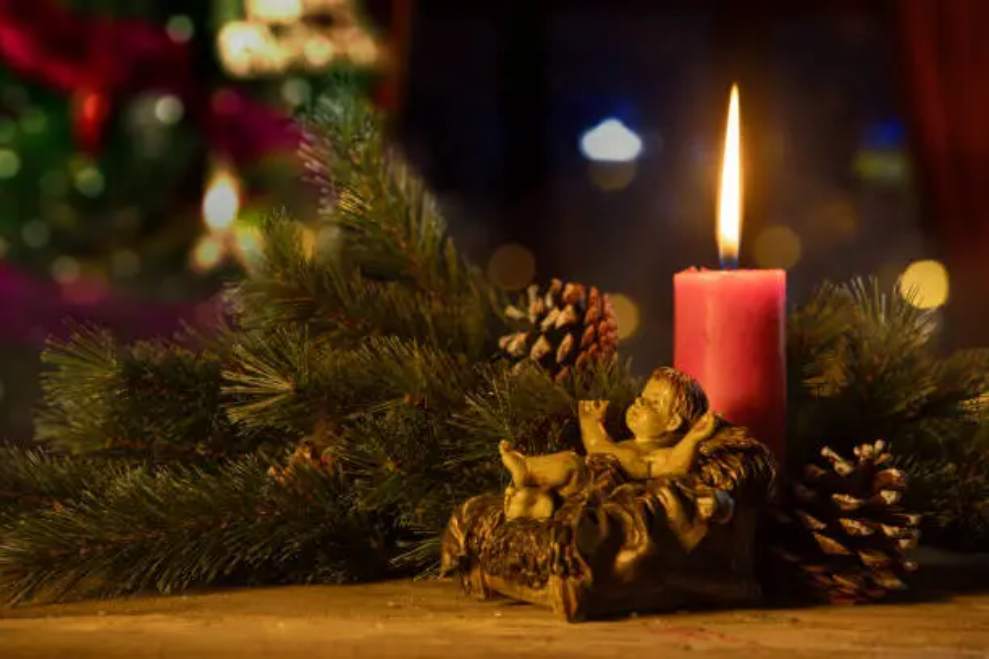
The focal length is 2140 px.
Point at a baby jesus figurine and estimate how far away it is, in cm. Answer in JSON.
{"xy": [637, 456], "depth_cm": 77.6}
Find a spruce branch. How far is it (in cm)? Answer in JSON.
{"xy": [390, 212], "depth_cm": 90.8}
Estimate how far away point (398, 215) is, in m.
0.909
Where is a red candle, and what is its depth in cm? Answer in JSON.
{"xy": [736, 320], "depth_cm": 80.7}
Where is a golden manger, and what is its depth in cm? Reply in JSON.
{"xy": [624, 514], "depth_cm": 74.7}
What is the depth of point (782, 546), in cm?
80.1
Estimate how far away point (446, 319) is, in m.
0.889
